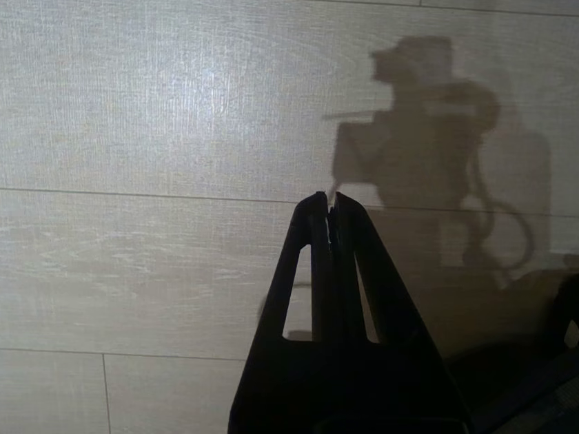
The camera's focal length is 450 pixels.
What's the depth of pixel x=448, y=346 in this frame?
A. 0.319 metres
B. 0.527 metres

B

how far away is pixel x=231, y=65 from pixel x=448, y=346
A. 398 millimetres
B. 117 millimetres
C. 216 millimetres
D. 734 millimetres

A

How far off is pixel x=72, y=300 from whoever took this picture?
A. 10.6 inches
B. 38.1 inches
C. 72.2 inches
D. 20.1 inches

D

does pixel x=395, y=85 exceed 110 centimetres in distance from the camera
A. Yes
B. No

B

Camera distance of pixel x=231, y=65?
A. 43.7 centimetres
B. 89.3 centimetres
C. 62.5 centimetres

A

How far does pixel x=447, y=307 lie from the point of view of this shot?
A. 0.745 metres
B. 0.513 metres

B

